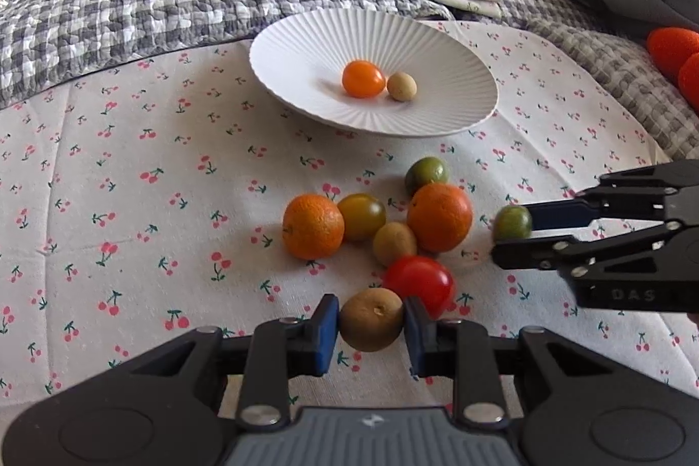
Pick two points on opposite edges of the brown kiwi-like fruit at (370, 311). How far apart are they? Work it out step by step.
True size: about 2.4 cm
Edge pixels: (370, 288), (370, 351)
Apparent size = 351 - 288 = 63 px
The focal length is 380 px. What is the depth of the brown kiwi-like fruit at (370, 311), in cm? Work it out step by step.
Depth = focal length * true size / apparent size = 380 * 2.4 / 63 = 14.5 cm
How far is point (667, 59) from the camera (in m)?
0.407
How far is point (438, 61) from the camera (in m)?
0.347
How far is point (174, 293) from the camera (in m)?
0.187
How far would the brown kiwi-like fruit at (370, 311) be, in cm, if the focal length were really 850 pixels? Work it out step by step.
Depth = focal length * true size / apparent size = 850 * 2.4 / 63 = 32.4 cm
